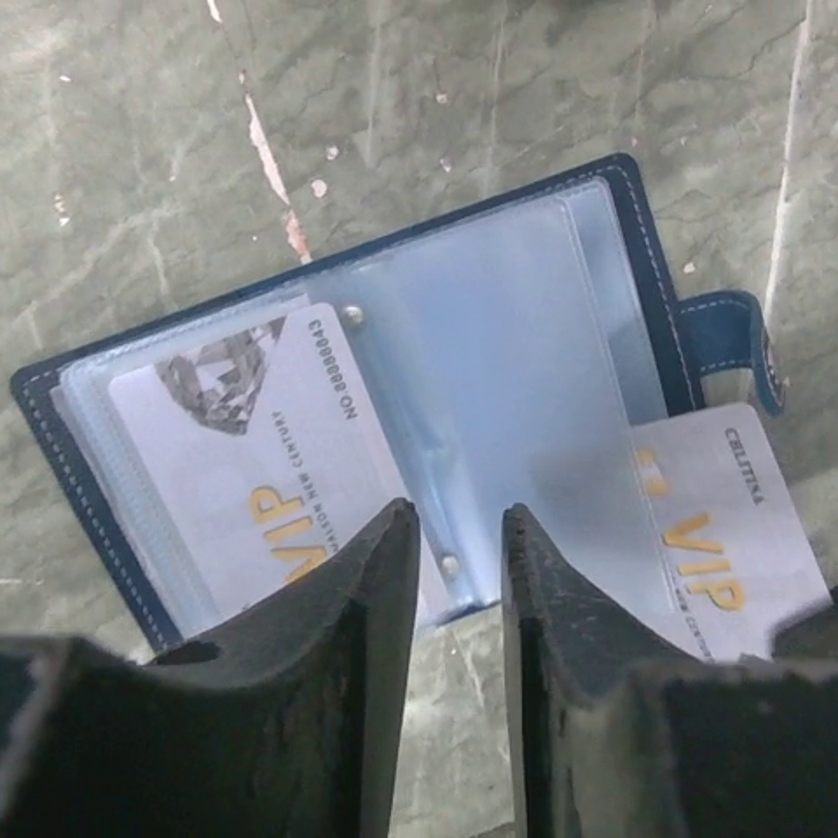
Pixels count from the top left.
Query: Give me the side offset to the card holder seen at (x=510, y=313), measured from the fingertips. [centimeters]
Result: I'd say 1.1 cm to the right.
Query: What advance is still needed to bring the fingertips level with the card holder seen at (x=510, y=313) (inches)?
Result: 2.3 in more.
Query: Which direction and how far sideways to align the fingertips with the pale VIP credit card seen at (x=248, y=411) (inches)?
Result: 2.0 in to the left, roughly.
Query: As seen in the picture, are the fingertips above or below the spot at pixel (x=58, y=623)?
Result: In the picture, the fingertips are above the spot at pixel (x=58, y=623).
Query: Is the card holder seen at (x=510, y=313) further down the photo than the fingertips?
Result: No.
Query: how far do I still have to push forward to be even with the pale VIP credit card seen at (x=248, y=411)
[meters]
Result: Around 0.032 m forward.
